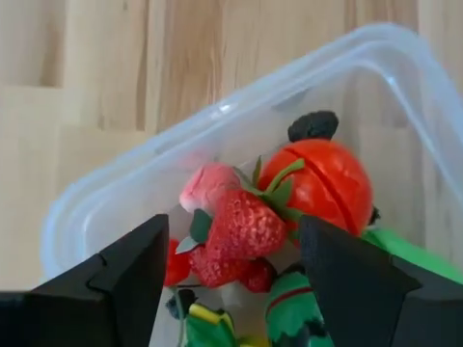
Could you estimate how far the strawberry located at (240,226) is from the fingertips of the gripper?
13 mm
